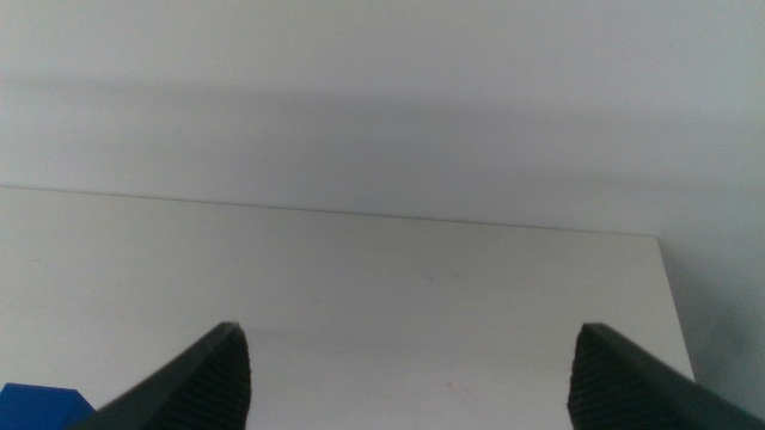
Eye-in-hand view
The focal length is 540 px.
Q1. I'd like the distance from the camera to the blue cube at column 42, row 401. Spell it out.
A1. Thirty-six centimetres.

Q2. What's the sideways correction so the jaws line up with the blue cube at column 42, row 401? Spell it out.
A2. Left by twenty-three centimetres.

